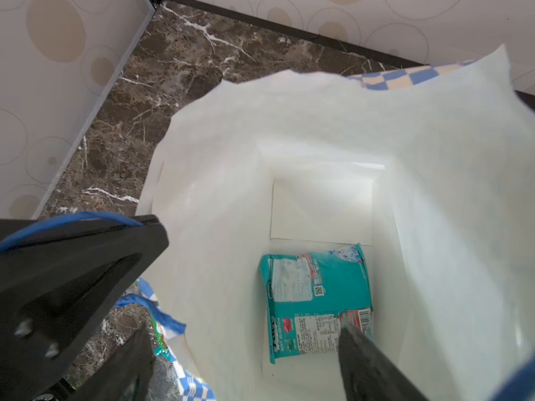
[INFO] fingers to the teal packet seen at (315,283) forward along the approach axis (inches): 8.0
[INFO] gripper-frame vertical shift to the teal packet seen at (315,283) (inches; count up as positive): -6.5
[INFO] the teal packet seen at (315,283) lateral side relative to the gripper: right
